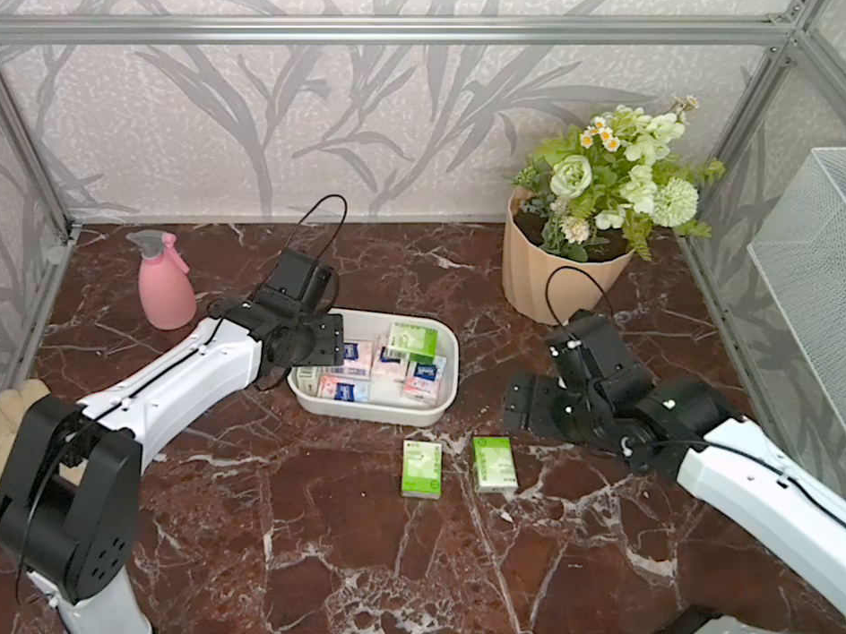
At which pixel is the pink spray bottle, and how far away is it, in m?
(168, 299), 1.047 m
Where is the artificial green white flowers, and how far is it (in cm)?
(590, 180), 89.7 cm
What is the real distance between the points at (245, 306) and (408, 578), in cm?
42.5
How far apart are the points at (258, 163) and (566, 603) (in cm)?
82.7
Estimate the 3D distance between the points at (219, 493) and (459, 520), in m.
0.33
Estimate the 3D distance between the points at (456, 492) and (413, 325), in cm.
25.0
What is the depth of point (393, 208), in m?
1.25
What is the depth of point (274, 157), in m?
1.16
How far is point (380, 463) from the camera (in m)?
0.93
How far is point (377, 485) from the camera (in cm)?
91.0
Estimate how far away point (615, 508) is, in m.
0.89
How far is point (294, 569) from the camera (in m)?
0.84
